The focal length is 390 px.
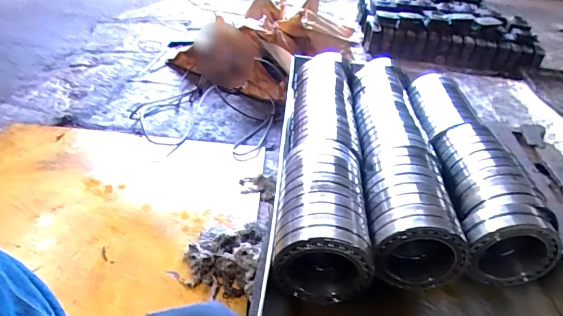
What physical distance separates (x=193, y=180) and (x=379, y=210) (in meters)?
0.73

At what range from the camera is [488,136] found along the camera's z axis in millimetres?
1133

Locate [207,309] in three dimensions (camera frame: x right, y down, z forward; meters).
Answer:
(-0.085, 0.174, 0.453)

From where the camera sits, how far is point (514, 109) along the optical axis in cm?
209.1

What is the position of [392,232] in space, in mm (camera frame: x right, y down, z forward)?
(232, 157, 827)

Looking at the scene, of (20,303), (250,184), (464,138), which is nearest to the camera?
(20,303)

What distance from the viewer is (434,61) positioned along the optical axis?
2713 millimetres

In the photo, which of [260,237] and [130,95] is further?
[130,95]

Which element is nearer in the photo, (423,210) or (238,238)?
(423,210)

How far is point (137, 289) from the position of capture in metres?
1.00

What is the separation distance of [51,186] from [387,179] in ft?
3.91

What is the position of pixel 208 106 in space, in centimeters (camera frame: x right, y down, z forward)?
(-35.7, -25.3, 192.2)

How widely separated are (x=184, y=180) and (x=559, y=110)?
1.89 m

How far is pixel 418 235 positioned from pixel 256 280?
37.8cm

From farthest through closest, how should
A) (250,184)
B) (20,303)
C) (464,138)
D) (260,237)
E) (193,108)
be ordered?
(193,108) > (250,184) > (464,138) > (260,237) > (20,303)

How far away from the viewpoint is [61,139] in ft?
5.33

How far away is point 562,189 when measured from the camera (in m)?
1.33

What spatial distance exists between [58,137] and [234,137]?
0.73 meters

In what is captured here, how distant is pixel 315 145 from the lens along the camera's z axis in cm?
102.9

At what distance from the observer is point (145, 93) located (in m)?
2.10

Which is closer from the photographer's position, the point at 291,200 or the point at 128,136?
the point at 291,200

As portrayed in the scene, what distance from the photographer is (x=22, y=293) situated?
0.24 metres

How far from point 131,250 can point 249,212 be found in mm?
384
